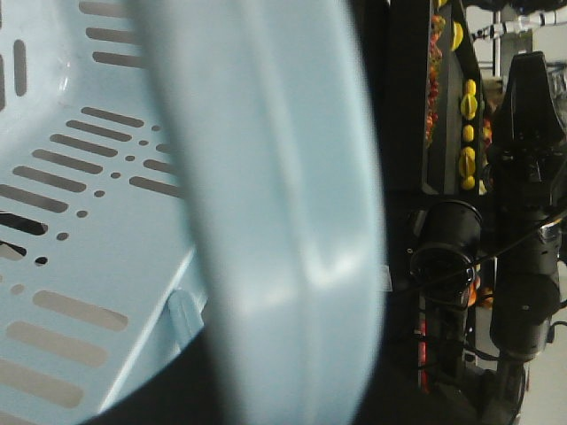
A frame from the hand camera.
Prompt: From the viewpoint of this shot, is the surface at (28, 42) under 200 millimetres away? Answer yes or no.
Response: no

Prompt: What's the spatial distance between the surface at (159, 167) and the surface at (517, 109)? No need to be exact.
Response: Around 280 millimetres.

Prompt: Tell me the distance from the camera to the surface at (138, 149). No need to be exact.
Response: Maybe 296 millimetres.

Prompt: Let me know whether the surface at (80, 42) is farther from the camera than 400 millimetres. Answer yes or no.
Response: no

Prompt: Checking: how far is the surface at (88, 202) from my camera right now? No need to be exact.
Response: The surface at (88, 202) sits about 249 millimetres away.

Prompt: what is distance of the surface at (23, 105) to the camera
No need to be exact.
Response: Its depth is about 278 millimetres.

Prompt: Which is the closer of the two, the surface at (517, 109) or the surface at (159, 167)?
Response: Going with the surface at (159, 167).

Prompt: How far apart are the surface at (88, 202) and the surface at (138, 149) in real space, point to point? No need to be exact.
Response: Estimated: 60 millimetres.

